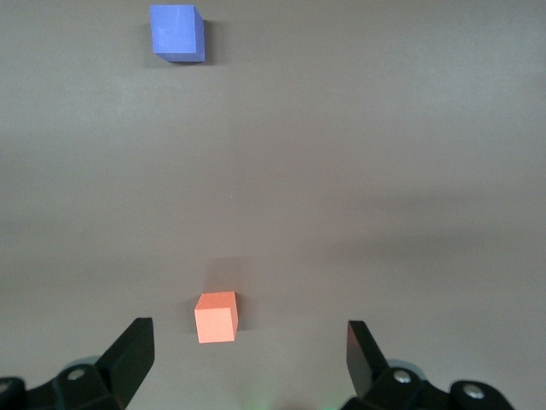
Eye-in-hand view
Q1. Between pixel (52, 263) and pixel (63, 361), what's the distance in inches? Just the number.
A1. 8.0

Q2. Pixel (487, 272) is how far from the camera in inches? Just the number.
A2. 23.5

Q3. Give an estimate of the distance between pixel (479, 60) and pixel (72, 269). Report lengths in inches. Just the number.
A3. 30.3

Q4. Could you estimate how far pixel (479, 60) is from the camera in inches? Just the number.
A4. 20.3

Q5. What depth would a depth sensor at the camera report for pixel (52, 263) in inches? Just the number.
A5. 23.0

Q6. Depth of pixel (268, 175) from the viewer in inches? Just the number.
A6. 21.8

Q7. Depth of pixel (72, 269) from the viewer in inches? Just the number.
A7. 23.2

